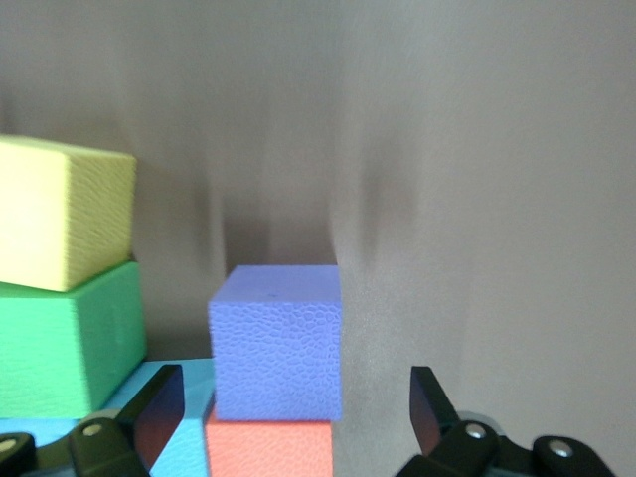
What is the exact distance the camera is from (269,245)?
225mm

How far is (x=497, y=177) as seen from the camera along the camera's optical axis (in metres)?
0.216

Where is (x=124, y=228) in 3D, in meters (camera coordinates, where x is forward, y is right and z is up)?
(0.216, -0.111, 0.008)

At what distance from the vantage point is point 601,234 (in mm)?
222

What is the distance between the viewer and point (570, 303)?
0.231 metres

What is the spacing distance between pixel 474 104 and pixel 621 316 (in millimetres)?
158

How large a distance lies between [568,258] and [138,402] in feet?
0.764

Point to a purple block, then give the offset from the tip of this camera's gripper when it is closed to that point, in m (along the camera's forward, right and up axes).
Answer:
(276, 343), offset (-0.002, -0.008, 0.020)

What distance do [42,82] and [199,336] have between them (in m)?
0.166

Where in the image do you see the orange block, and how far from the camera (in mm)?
(268, 449), 173 mm

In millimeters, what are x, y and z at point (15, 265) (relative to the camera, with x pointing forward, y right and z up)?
(163, -130, -10)

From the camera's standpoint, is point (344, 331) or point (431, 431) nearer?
point (431, 431)

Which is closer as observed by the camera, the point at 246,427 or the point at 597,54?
the point at 246,427

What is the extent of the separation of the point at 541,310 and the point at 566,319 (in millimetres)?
17

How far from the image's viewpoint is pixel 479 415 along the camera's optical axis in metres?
0.243

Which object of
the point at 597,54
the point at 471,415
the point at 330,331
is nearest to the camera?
the point at 330,331

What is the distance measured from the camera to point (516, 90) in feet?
0.677

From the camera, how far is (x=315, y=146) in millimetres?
213

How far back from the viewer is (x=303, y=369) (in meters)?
0.164
